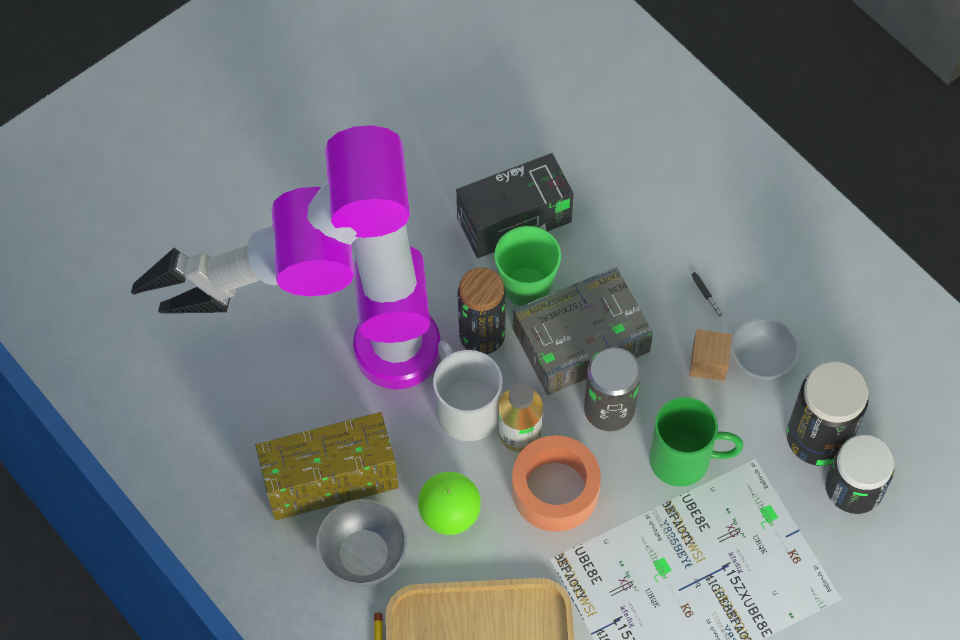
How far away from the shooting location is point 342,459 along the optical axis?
7.802 ft

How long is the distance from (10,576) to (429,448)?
0.97 meters

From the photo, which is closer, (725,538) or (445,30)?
(725,538)

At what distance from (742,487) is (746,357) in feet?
0.59

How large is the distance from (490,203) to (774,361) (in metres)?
0.43

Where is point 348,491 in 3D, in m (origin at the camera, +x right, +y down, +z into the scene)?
(-0.165, 0.215, 2.425)

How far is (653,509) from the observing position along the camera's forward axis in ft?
8.03

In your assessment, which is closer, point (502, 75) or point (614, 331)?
point (614, 331)

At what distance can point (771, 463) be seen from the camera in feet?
8.12

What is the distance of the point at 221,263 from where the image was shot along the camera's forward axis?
224.0 centimetres

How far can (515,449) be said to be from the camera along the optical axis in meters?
2.48

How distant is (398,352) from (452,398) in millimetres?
98

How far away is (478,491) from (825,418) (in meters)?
0.44

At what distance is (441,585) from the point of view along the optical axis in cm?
238.5

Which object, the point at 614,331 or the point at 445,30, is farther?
the point at 445,30

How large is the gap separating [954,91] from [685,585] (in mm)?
1471

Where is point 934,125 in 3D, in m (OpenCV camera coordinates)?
(0.818, -0.350, 3.486)

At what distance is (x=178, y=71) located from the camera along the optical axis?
2.75 meters

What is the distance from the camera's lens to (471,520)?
239.5 cm

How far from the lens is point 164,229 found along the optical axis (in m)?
2.63

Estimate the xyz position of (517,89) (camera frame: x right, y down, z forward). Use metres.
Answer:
(0.053, -0.324, 2.727)
